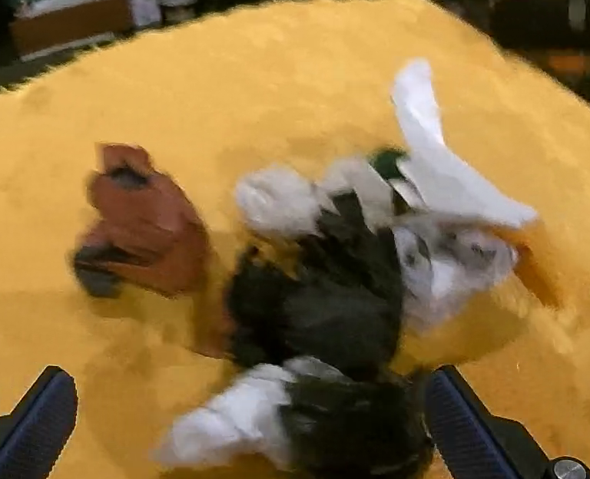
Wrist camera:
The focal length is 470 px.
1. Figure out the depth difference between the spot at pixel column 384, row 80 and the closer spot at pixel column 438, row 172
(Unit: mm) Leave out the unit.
212
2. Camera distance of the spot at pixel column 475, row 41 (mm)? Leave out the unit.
532
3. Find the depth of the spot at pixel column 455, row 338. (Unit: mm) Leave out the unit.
224
